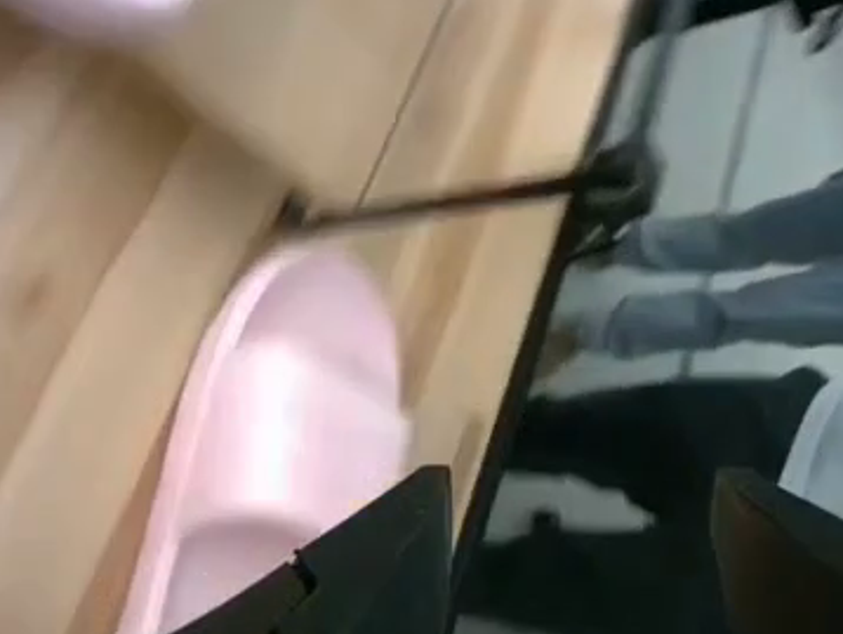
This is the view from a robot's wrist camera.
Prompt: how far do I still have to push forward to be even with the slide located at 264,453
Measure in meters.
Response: 0.188 m

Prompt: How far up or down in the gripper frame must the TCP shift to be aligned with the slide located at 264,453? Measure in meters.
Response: 0.087 m down

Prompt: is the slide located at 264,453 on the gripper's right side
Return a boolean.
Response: False

